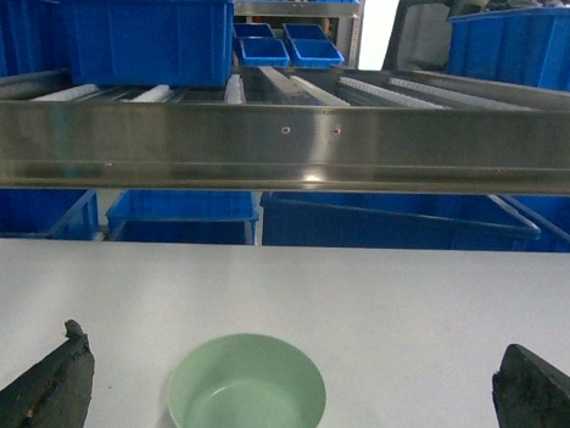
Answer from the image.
In the wrist camera view, aligning the jaws with the green bowl at pixel (247, 401) takes a move of 0.7 inches to the left and 9.9 inches down.
The gripper's remaining advance to be level with the green bowl at pixel (247, 401) is 8.3 inches.
